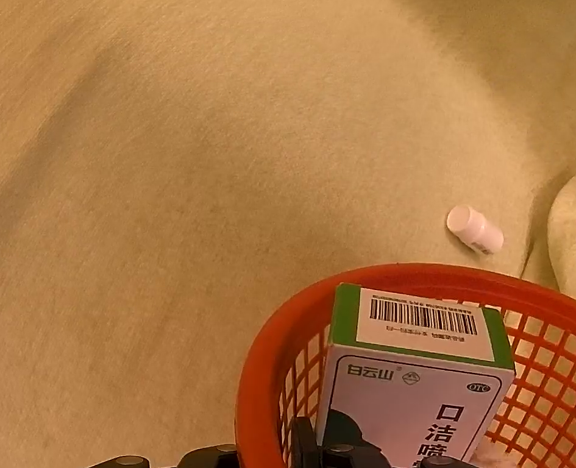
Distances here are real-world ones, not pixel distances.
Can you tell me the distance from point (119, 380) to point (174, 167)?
12.0 centimetres

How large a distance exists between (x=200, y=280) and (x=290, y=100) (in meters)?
0.138

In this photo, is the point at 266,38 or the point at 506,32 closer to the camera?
the point at 266,38

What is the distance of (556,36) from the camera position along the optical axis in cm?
38.6

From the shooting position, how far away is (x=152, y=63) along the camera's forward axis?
258mm

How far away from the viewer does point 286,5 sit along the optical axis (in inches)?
12.63

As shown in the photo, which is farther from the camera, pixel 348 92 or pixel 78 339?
pixel 348 92

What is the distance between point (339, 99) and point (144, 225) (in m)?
0.170

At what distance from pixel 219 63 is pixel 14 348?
20.8cm

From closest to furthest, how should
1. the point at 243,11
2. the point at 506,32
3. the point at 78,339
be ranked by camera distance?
the point at 78,339 < the point at 243,11 < the point at 506,32

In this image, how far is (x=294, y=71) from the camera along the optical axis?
307 millimetres

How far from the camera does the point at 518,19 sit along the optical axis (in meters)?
0.401

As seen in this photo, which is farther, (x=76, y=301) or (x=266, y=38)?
(x=266, y=38)

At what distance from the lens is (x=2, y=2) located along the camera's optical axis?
0.219 meters

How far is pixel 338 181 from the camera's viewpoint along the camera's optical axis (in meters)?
0.304

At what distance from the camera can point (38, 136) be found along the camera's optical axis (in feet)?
0.710

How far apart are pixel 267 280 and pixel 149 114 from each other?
119mm

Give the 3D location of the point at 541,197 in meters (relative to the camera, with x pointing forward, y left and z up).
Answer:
(0.478, -0.296, 0.056)

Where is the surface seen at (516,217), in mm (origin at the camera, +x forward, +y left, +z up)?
(429, -234, 25)

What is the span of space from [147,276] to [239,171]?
0.274 feet

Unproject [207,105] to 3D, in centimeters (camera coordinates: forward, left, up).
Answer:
(26.9, 4.8, 8.0)

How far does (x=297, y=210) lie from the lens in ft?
0.928

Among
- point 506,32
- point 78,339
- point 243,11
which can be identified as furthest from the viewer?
point 506,32
